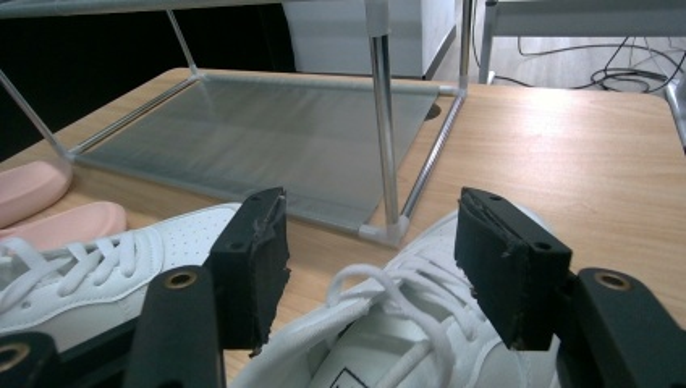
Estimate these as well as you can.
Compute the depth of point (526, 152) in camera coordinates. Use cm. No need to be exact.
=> 35 cm
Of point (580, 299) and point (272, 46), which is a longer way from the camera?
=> point (272, 46)
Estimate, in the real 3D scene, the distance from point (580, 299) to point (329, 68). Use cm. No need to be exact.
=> 200 cm
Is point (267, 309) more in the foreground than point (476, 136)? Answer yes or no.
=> yes
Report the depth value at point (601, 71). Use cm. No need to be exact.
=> 166 cm
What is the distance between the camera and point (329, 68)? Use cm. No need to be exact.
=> 193 cm
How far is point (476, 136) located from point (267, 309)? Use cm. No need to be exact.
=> 35 cm
